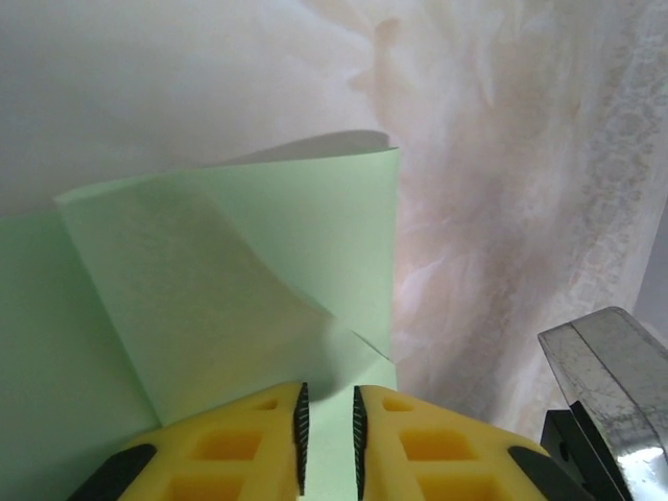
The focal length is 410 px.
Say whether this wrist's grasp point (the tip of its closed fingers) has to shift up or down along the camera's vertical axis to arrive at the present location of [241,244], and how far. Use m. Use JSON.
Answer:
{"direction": "up", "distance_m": 0.036}

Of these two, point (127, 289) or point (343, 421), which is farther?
point (343, 421)

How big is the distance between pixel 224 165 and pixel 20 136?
0.028m

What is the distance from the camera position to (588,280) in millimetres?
278

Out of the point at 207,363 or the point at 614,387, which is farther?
the point at 614,387

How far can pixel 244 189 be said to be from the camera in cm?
7.0

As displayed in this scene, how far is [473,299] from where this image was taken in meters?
0.151

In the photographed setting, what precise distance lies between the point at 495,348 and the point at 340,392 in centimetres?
10.4

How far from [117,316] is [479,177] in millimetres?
112

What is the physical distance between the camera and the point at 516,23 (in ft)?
0.407

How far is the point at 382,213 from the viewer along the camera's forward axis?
0.098 meters

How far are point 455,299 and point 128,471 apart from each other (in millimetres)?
111

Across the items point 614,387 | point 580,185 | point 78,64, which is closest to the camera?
point 78,64

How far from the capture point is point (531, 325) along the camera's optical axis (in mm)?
211

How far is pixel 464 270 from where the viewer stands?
0.461ft

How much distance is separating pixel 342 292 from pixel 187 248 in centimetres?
4.1

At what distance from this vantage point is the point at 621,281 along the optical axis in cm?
37.9

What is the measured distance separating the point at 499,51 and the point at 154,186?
110 mm

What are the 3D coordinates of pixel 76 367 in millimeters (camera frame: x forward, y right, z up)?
(59, -36, -17)

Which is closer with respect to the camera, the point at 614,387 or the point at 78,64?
the point at 78,64

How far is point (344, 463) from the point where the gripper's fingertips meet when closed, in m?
0.035

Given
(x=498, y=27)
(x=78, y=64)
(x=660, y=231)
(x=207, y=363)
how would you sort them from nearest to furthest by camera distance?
1. (x=78, y=64)
2. (x=207, y=363)
3. (x=498, y=27)
4. (x=660, y=231)

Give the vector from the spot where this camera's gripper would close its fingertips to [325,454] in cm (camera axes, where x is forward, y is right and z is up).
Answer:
(1.5, -0.1, -1.9)

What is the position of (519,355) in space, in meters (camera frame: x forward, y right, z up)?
(0.209, 0.098, -0.052)

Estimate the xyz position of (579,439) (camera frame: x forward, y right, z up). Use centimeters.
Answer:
(14.7, 9.1, -6.7)

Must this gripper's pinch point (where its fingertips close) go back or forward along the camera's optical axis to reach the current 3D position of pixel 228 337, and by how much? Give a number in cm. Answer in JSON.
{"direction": "back", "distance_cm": 1.8}

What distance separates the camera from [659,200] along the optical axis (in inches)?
16.61
